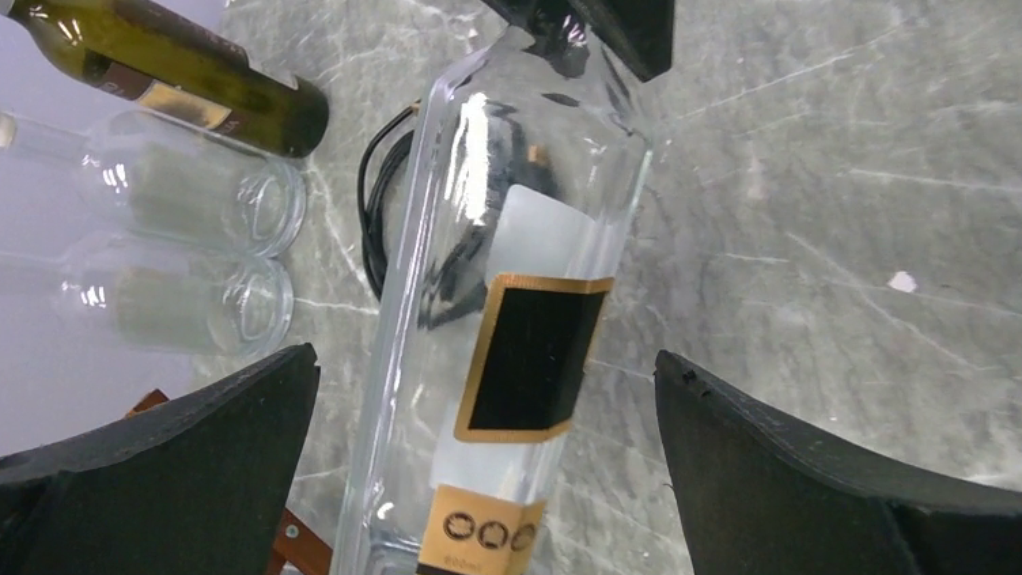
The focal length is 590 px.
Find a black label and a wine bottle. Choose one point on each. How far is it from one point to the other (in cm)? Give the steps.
Black label: at (544, 310), depth ~ 16.3 cm
Wine bottle: at (118, 42), depth ~ 40.2 cm
Difference across the image ~ 33.2 cm
Depth difference = 40.2 - 16.3 = 23.9 cm
Straight-line distance = sqrt(difference across the image**2 + depth difference**2) = sqrt(33.2**2 + 23.9**2) = 40.9 cm
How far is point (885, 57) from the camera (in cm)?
27.9
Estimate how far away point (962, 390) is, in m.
0.244
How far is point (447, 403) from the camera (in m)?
0.171
